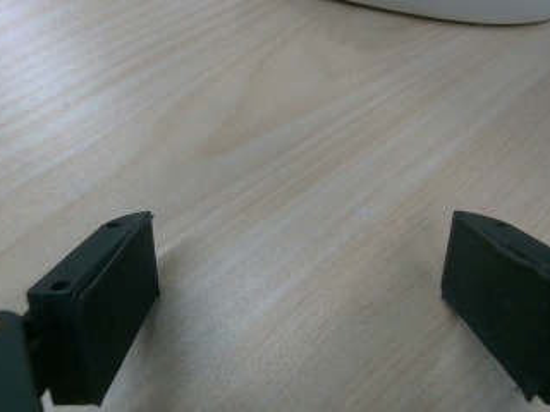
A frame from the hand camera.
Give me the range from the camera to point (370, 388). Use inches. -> 3.6
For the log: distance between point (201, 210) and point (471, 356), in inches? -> 3.3
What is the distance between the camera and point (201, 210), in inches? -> 4.6
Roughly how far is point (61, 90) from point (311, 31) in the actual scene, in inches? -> 4.1
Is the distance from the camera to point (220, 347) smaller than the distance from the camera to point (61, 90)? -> Yes
